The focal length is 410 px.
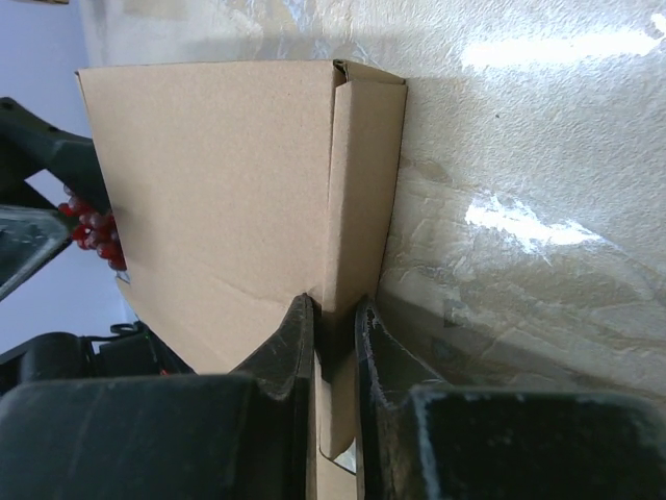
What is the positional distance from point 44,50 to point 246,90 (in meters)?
0.635

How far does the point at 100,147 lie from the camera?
0.238 meters

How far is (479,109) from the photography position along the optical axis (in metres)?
0.106

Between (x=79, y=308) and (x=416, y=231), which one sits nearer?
(x=416, y=231)

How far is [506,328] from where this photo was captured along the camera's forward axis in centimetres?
11.3

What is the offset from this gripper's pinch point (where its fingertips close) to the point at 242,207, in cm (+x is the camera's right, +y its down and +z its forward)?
(-3.5, -3.6, 0.0)

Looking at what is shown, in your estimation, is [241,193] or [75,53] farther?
[75,53]

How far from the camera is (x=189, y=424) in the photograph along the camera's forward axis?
31 millimetres

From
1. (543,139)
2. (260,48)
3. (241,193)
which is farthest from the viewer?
(260,48)

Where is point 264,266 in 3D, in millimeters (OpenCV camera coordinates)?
(-28, 4, 150)

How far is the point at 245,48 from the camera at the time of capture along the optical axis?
0.200 metres

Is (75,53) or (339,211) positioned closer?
(339,211)

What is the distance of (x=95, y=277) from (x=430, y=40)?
0.744 metres

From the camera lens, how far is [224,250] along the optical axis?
16.9 cm

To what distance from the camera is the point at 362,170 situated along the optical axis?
0.382ft

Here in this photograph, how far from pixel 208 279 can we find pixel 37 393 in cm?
15.9

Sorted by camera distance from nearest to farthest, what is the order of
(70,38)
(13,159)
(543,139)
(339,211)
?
(543,139)
(339,211)
(13,159)
(70,38)

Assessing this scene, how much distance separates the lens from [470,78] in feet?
0.350

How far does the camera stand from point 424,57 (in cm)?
11.7

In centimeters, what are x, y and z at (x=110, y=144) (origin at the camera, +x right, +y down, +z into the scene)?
(-12.8, -6.2, 22.5)

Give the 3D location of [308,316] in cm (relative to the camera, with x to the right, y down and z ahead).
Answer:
(-1.0, 1.8, 12.1)

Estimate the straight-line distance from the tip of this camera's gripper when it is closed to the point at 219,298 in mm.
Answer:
66

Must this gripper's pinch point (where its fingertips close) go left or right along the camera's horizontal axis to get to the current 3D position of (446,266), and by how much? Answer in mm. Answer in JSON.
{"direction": "right", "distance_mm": 34}

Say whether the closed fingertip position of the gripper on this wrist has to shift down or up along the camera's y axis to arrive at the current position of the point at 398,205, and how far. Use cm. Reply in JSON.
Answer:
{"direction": "up", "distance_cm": 3.5}

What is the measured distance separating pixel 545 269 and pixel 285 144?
80 millimetres

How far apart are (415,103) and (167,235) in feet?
0.474

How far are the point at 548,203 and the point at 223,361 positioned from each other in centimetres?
16.6
